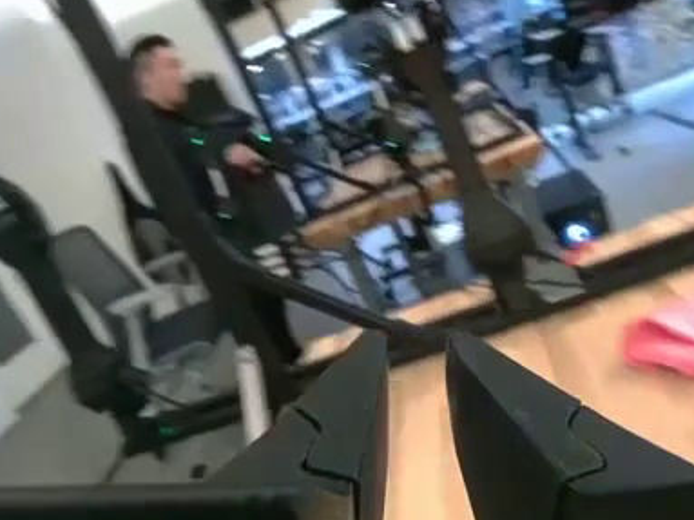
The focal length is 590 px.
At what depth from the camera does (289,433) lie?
67 millimetres

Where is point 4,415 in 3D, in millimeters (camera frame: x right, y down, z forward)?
(-2252, 1027, 3974)

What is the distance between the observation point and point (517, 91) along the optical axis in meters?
4.51

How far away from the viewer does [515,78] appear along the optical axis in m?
4.48

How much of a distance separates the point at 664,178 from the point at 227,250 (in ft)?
10.22

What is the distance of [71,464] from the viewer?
3.06 metres

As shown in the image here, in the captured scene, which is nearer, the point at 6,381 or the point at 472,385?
the point at 472,385

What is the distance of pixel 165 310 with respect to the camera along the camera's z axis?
9.849 feet

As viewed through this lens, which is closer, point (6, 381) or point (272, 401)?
point (272, 401)

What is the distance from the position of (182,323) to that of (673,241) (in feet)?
7.58

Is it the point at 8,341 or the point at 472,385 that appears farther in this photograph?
the point at 8,341

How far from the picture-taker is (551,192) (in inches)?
92.32

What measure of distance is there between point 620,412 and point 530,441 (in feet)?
1.80

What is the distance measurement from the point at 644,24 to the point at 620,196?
5.887 ft

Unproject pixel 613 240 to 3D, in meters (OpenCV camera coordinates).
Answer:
(0.404, -0.030, 0.873)

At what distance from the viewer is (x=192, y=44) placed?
421.7 centimetres

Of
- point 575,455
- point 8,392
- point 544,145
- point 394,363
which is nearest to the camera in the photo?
point 575,455

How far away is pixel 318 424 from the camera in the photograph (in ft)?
0.23

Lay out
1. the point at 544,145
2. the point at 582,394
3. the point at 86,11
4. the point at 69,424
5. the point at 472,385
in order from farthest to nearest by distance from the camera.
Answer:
the point at 69,424, the point at 544,145, the point at 86,11, the point at 582,394, the point at 472,385

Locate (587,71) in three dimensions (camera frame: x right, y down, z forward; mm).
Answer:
(1846, -1441, 4405)

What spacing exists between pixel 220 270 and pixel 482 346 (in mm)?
736

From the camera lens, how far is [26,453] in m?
3.47

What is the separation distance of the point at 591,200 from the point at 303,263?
1.09 m
